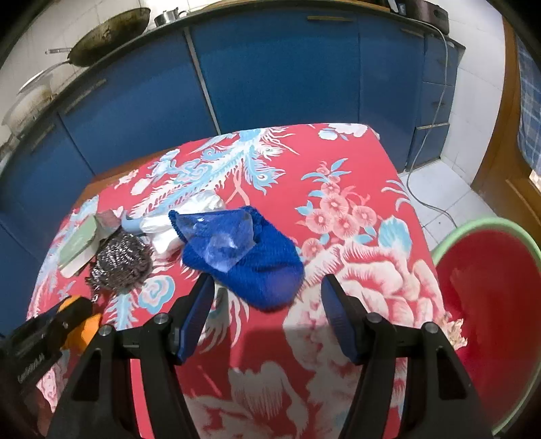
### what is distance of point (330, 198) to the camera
Approximately 17.1 centimeters.

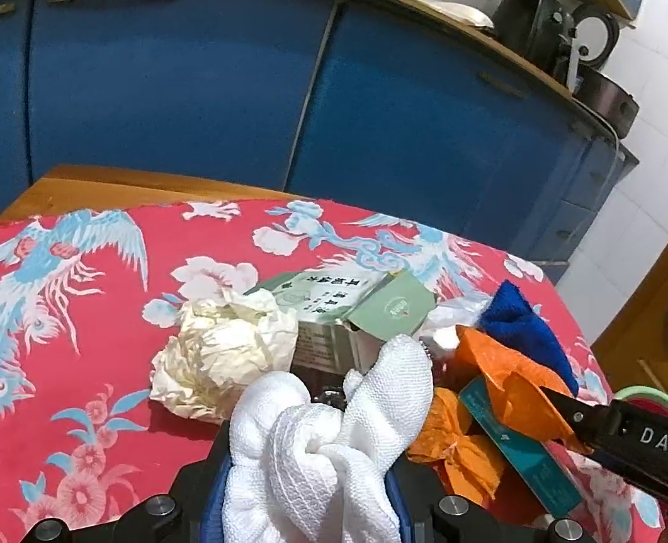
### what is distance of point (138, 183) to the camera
Approximately 33.2 centimeters.

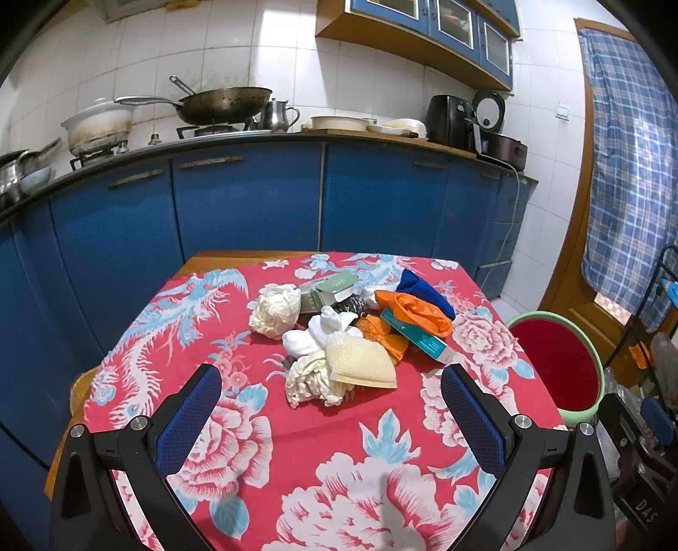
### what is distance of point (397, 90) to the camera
Approximately 102.2 centimeters.

